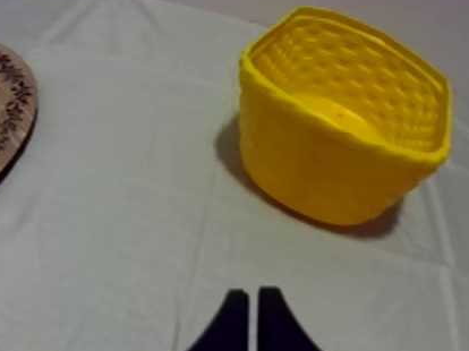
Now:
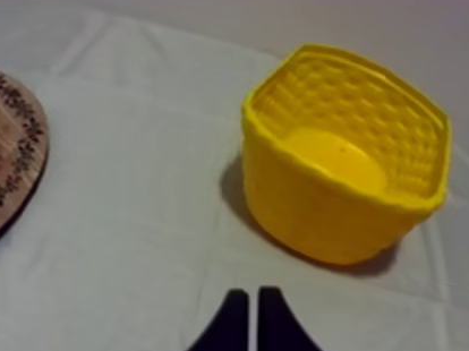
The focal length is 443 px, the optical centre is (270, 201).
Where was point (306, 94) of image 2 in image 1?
[302, 58]
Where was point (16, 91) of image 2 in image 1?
[5, 56]
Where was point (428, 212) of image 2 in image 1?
[433, 166]
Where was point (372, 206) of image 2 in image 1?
[376, 157]
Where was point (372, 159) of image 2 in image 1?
[370, 125]
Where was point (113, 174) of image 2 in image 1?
[105, 136]
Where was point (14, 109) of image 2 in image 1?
[2, 74]
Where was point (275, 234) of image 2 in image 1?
[274, 194]
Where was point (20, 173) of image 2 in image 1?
[8, 134]
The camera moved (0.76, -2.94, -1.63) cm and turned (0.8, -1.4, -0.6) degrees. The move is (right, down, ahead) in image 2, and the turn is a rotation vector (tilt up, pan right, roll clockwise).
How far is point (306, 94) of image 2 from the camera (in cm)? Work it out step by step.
In image 1: (302, 58)
Lens distortion: too large to triangulate
Depth by eye ≈ 48.0 cm
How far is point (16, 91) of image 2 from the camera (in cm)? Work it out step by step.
In image 1: (5, 56)
Lens distortion: too large to triangulate
Depth by eye ≈ 40.6 cm
